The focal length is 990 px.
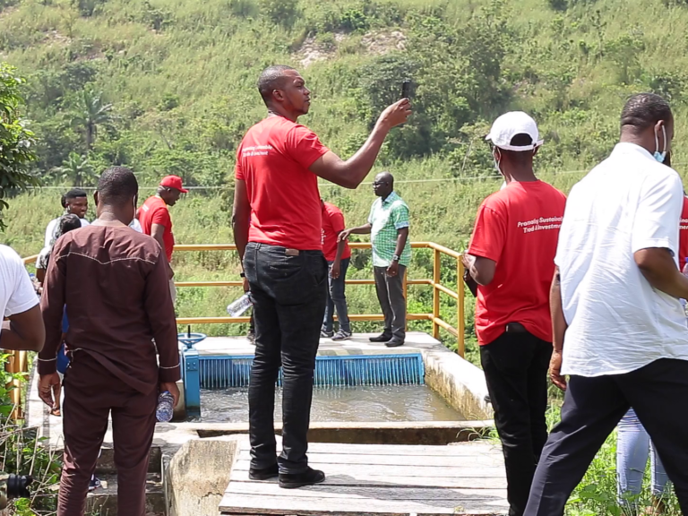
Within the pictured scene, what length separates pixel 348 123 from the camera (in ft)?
123

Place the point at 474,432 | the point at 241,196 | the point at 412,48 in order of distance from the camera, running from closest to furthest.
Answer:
1. the point at 241,196
2. the point at 474,432
3. the point at 412,48

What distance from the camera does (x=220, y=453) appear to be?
5.93 m

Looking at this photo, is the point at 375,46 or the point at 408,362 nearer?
the point at 408,362

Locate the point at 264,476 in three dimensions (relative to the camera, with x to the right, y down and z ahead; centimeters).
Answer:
(-41, 112, 508)

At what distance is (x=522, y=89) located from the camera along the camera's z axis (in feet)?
128

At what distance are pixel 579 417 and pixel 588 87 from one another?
119 feet

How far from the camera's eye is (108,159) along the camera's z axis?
117ft

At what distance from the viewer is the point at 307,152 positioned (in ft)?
15.4

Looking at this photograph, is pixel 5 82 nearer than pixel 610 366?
No

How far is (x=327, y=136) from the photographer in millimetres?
36903

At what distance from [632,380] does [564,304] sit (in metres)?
0.40

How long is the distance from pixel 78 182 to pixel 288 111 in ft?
95.8

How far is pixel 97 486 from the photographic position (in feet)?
21.4

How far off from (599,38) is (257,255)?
39.8 m

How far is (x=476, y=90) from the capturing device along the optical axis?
3637 cm

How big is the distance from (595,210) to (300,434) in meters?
2.02

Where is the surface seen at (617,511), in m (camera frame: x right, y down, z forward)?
(1.12, 1.03, 4.08)

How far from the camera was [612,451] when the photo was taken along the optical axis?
5335 millimetres

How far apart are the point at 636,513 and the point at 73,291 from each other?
2615 millimetres

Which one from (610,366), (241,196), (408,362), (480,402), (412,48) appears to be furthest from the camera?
(412,48)

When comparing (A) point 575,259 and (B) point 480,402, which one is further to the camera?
(B) point 480,402

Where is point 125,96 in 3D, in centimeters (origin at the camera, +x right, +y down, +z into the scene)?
(-947, -702, 4278)
